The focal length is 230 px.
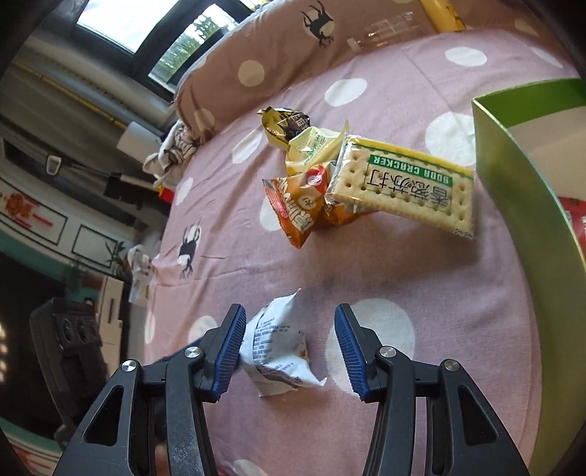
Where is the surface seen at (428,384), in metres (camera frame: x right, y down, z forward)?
(0.050, 0.049, 0.061)

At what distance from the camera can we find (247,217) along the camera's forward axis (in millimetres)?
285

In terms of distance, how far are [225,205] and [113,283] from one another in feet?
6.435

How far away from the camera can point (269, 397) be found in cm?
16.8

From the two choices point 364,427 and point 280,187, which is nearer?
point 364,427

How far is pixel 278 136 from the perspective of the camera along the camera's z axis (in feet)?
0.814

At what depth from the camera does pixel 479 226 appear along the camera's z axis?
0.385 ft

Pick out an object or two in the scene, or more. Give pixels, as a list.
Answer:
- dark chair (69, 340)

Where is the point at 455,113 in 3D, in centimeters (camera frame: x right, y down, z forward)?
(16.3, -13.7, 15.0)

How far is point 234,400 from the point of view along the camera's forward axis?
18.6 cm

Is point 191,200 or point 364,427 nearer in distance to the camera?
point 364,427

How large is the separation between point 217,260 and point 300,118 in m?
0.211

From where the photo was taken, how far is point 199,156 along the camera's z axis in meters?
0.494

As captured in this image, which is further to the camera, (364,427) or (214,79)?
(214,79)

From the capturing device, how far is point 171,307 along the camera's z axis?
32.0 cm

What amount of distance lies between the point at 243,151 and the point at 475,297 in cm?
38.2

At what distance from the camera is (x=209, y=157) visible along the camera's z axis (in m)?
0.444

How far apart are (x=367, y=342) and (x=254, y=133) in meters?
0.385
